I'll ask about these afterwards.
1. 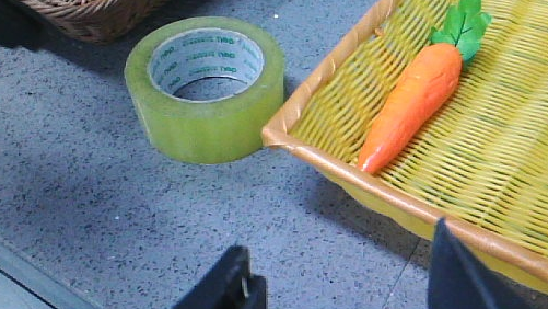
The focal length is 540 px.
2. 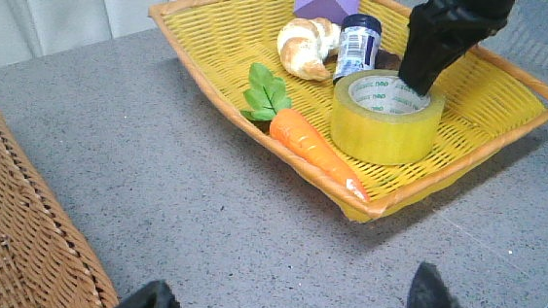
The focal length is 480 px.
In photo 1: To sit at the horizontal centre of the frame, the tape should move right.
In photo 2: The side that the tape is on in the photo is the right.
